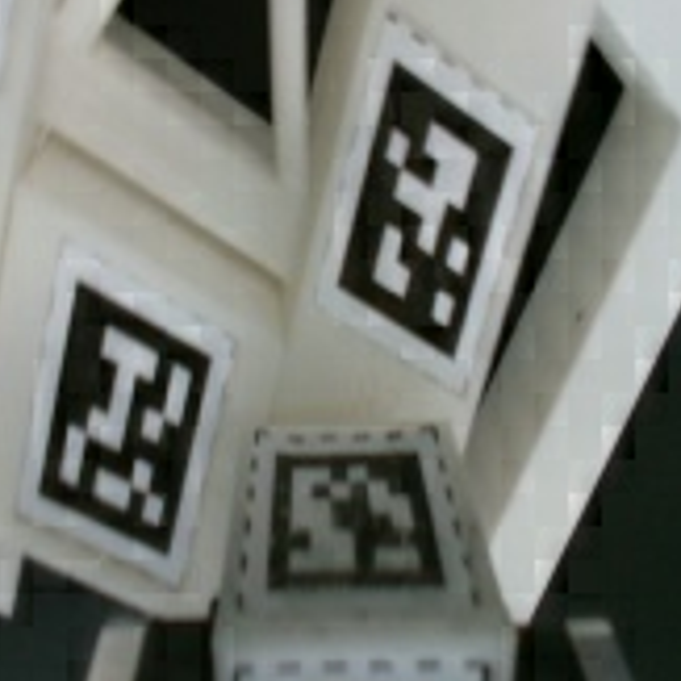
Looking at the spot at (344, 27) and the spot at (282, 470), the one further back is the spot at (344, 27).
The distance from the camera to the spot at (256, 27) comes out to 0.18 m.
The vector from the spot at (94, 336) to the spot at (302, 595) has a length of 0.05 m.
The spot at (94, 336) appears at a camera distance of 0.10 m.
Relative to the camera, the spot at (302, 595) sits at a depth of 0.07 m.
